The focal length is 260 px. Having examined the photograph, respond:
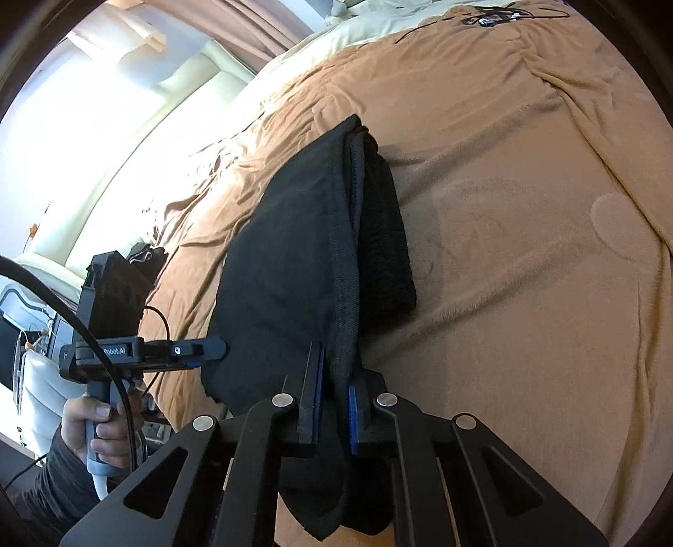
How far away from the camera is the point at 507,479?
4.7 cm

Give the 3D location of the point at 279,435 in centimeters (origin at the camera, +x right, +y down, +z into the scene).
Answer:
(-1.6, 4.3, 6.8)

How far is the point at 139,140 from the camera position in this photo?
89.8 cm

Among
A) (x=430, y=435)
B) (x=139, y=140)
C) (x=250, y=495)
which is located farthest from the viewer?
(x=139, y=140)

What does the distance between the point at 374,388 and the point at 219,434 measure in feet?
0.178

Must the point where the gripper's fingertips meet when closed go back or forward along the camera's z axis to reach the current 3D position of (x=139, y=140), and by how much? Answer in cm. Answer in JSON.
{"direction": "forward", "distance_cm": 76.9}

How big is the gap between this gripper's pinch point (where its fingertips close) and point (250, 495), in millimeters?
88

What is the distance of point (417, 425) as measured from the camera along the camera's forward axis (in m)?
0.067

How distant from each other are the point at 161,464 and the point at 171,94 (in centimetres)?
170.4

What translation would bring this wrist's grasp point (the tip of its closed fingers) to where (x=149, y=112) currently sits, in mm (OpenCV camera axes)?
(-977, -952, 781)

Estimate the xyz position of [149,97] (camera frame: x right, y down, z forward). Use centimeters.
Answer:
(-101.0, -103.1, 89.6)

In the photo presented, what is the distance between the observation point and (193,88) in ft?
3.511

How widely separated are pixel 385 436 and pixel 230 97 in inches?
71.54

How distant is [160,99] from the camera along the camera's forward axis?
0.940 m

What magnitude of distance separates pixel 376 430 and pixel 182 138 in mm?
1528

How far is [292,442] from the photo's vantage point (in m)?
0.066

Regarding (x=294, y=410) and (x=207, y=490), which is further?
(x=294, y=410)

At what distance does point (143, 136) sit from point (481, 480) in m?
1.542

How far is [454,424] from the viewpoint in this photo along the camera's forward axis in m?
0.067

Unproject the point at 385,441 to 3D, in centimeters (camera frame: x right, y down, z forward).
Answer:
(1.4, 4.4, 6.7)

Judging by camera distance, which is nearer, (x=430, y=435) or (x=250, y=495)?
(x=250, y=495)

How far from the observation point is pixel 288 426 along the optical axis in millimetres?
72

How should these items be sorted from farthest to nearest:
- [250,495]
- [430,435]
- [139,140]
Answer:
[139,140]
[430,435]
[250,495]

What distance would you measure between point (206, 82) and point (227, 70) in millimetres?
201

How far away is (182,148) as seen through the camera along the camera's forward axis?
42.40 inches

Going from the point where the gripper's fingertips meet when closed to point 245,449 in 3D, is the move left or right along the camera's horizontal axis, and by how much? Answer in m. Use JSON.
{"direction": "left", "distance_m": 0.024}
